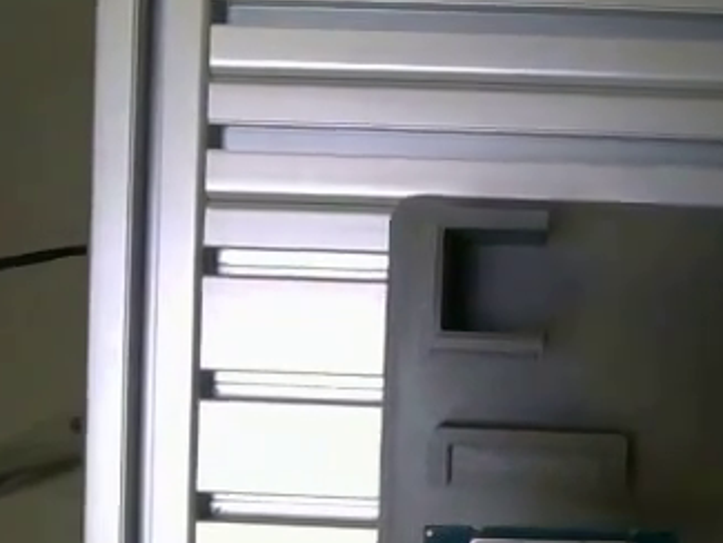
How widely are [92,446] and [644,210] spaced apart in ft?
0.627

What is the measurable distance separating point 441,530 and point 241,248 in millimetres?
154

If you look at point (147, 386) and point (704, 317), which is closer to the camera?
point (704, 317)

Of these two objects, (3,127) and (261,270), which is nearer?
(261,270)

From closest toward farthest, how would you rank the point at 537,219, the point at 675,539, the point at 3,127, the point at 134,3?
the point at 675,539 → the point at 537,219 → the point at 134,3 → the point at 3,127

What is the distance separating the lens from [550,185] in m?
0.277

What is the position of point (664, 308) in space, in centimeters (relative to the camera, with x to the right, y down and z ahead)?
(9.3, 1.1, 26.3)

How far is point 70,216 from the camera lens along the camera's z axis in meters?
1.185

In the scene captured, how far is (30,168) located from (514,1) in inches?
40.31

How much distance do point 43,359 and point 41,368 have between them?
12 millimetres

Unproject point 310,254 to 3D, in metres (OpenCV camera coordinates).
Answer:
(-0.016, -0.005, 0.288)

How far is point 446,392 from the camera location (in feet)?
0.887

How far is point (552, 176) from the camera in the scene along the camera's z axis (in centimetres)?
27.7

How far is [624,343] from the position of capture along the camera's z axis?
0.264 metres

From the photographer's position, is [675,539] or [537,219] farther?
[537,219]

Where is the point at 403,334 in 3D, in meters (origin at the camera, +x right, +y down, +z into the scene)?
(0.013, 0.020, 0.274)

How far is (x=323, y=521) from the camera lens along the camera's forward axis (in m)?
0.281

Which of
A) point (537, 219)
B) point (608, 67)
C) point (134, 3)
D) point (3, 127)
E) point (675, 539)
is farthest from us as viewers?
point (3, 127)

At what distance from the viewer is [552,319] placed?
268 mm

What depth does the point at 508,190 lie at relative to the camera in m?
0.279

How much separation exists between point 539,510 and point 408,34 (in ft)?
0.508

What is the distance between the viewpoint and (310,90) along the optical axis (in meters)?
0.292

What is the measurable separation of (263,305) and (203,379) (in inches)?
1.22
